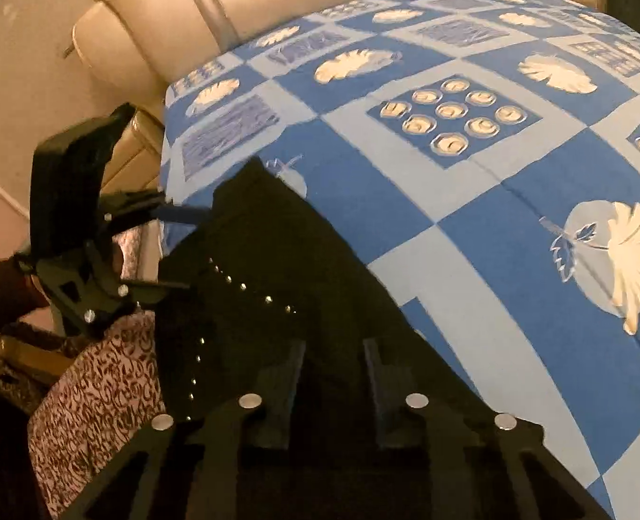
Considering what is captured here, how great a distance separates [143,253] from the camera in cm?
49.5

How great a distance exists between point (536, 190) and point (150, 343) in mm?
405

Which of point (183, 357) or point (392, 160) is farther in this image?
point (392, 160)

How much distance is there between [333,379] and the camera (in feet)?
0.51

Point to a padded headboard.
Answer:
[154, 18]

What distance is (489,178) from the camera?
0.700 ft

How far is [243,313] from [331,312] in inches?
2.61

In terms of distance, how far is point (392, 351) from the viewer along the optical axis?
0.15 meters

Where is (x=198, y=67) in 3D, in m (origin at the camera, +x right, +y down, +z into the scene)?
(-0.384, -0.602, 0.705)

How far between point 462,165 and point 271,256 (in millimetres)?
183

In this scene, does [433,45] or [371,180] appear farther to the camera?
[433,45]

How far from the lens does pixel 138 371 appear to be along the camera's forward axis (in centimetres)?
25.2

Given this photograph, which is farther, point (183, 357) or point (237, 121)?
point (237, 121)

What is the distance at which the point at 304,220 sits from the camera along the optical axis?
0.701ft

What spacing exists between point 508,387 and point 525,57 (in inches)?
19.30

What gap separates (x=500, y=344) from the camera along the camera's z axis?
5.98 inches

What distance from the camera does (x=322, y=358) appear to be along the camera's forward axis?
0.17m

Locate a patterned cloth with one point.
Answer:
(97,402)

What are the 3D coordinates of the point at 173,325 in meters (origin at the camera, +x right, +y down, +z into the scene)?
(-0.124, 0.053, 0.219)
